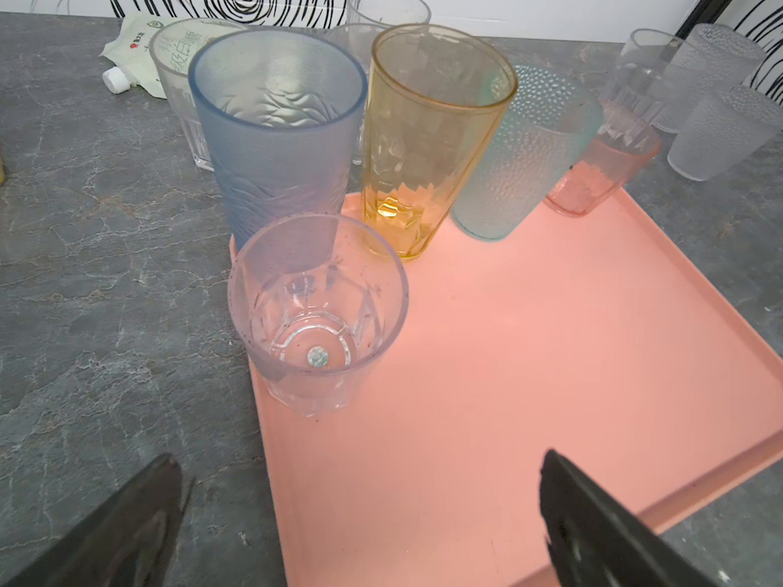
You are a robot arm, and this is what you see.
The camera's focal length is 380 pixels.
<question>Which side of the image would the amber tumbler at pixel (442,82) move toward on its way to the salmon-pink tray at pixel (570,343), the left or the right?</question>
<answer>right</answer>
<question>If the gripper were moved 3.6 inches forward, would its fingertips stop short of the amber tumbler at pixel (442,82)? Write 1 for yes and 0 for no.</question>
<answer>1</answer>
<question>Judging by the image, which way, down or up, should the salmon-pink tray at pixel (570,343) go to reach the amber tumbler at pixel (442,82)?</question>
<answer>up</answer>
